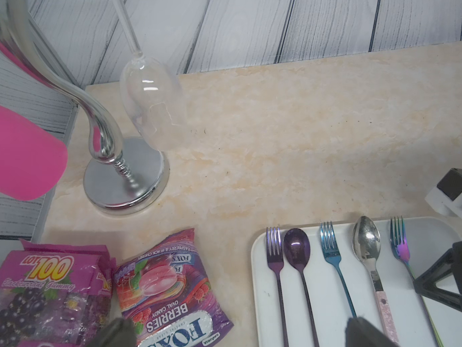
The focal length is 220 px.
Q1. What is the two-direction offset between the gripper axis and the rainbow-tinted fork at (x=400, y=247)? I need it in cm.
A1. right: 23.9 / down: 11.7

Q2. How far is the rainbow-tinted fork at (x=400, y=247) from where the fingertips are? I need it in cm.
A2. 32.6

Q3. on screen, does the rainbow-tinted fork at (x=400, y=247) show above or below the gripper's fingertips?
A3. above

